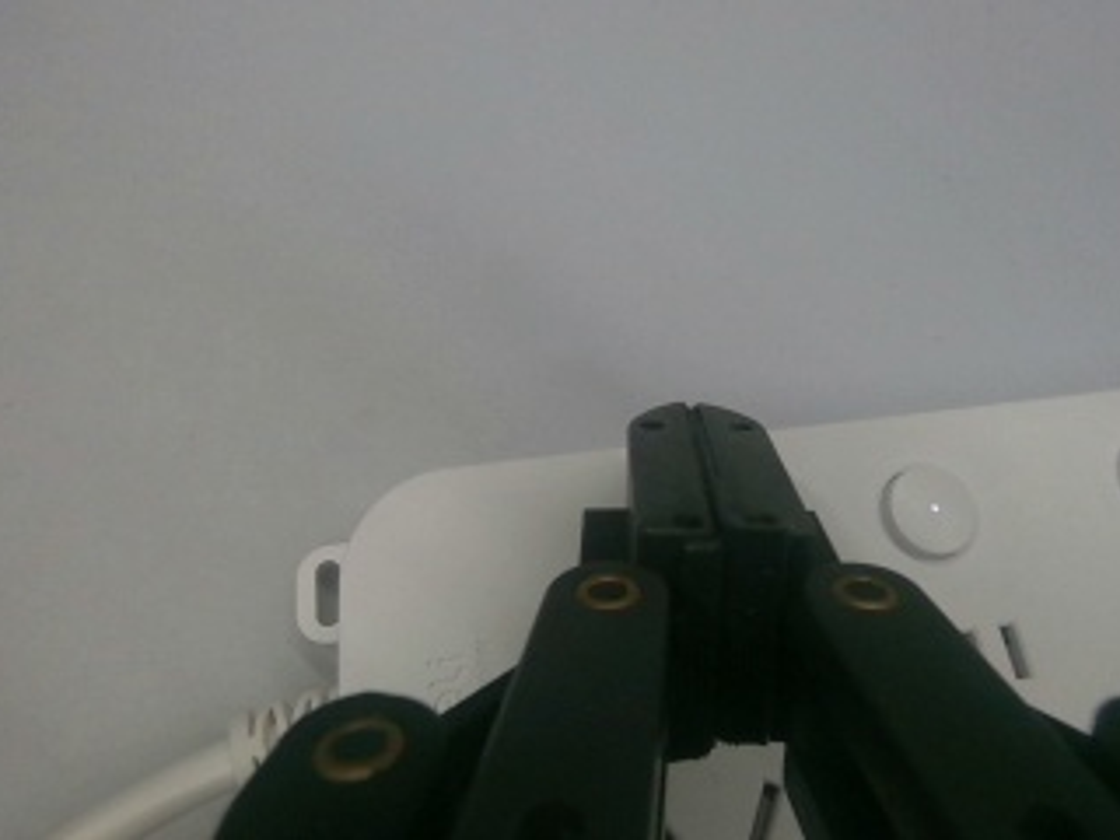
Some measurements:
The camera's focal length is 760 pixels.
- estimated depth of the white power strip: 12 cm
